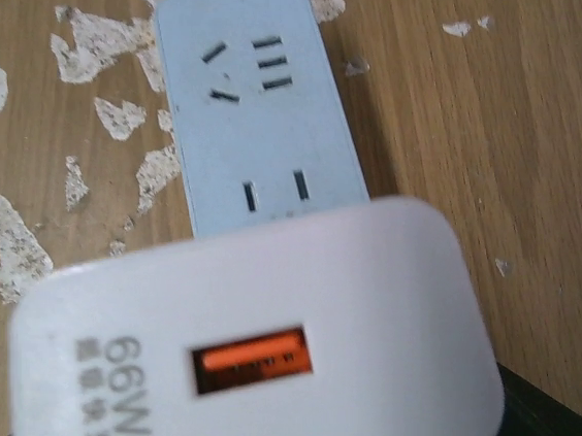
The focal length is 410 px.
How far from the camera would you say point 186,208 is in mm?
127

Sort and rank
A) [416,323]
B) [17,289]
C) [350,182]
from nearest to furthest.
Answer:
1. [416,323]
2. [350,182]
3. [17,289]

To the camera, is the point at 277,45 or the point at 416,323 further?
the point at 277,45

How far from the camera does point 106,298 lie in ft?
0.14

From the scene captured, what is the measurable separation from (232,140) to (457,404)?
0.08 meters

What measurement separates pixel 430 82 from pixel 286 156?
0.07 metres

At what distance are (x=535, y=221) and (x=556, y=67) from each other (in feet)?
0.19

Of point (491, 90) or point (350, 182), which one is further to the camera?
point (491, 90)

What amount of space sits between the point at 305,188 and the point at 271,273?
5.6 centimetres

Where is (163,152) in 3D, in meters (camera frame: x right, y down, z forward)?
(-0.041, -0.021, 0.132)

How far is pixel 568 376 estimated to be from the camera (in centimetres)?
11.2

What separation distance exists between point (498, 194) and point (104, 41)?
14.2 cm

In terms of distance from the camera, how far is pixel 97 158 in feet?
0.43

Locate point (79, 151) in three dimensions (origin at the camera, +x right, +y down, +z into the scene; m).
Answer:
(-0.068, -0.022, 0.133)

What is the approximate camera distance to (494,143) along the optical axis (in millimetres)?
130

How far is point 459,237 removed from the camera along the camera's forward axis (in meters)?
0.12

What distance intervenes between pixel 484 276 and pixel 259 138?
7.8 cm

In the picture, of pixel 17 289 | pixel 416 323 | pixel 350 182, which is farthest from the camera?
pixel 17 289

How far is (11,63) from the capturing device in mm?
141

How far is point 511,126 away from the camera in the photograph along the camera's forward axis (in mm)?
131

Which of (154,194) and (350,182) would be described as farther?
(154,194)

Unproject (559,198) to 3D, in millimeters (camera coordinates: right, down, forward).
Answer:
(86, -6, 125)

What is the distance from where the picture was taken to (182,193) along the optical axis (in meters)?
0.13
